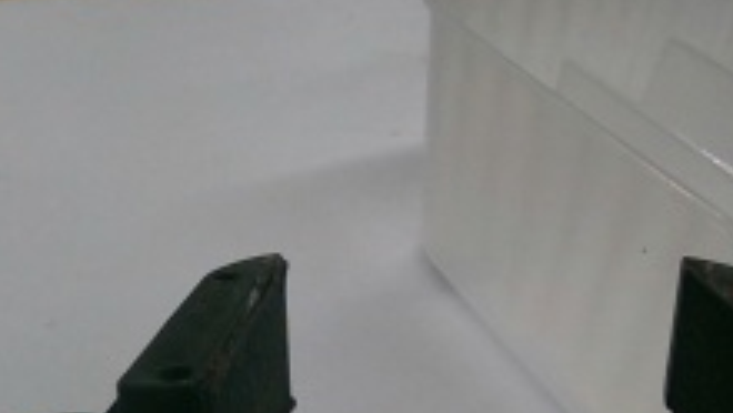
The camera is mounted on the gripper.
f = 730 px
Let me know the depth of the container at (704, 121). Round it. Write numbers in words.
eleven inches
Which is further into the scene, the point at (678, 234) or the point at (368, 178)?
the point at (368, 178)
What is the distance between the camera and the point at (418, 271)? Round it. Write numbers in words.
ten inches
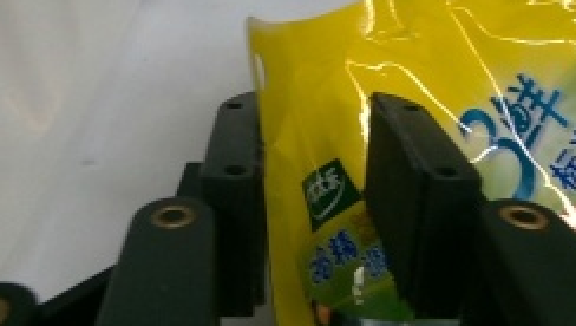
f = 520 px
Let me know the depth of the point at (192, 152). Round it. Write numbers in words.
five inches
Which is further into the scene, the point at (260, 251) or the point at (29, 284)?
the point at (29, 284)
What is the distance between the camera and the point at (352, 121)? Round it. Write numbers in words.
four inches
